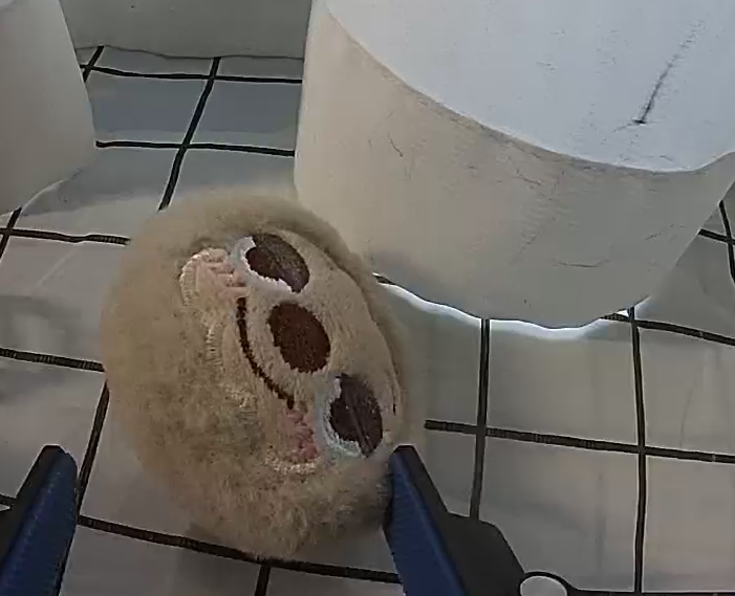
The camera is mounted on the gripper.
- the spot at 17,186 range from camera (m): 0.17
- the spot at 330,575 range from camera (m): 0.14
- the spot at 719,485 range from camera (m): 0.16
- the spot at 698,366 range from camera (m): 0.18
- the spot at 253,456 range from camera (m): 0.11
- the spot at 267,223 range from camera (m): 0.13
